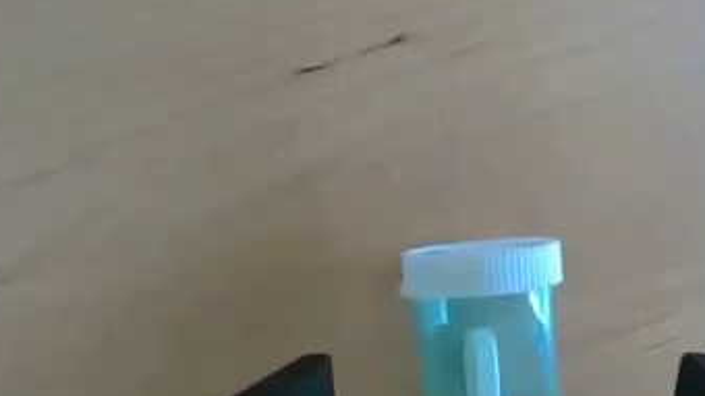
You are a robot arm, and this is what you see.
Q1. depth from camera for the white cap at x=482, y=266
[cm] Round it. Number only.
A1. 11

